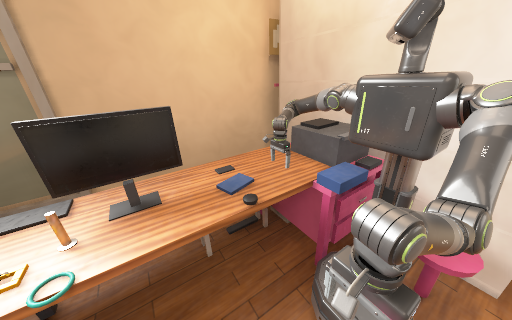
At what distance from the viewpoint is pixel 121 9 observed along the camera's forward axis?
5.582ft

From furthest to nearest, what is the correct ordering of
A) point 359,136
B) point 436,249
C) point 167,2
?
point 167,2
point 359,136
point 436,249

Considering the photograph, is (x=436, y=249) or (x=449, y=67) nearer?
(x=436, y=249)

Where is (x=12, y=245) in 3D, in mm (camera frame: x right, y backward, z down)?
(-1126, -875, 395)

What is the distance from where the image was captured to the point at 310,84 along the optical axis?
82.61 inches

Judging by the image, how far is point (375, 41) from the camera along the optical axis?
1483mm

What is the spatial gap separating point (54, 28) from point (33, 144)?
141.5cm

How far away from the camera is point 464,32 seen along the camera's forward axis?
3.617 feet

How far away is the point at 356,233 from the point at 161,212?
1.051 metres

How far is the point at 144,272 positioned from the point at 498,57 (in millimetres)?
2723

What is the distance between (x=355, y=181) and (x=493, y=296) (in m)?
1.251

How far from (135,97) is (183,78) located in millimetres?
541

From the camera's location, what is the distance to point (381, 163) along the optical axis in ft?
4.966

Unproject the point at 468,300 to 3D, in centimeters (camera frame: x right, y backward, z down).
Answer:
(142.5, -127.0, 94.2)

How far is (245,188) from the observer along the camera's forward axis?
124.7cm

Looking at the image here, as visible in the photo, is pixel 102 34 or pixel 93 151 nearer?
pixel 93 151

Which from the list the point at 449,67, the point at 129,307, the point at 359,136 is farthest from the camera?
the point at 129,307

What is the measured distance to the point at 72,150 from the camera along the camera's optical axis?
86.9cm

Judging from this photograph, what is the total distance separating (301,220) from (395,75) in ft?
4.194

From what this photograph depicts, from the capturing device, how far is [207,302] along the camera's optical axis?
1323mm

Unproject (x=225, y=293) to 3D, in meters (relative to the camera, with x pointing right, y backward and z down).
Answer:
(-0.221, -1.374, 0.969)

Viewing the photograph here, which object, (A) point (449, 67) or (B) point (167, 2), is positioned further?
(B) point (167, 2)

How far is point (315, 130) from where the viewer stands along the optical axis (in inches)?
62.44
